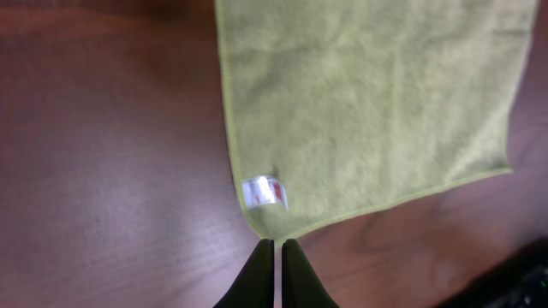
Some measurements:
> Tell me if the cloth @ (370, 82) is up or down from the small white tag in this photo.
up
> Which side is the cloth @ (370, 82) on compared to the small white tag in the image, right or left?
right
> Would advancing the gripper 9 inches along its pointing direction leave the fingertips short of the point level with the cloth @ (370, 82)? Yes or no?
no
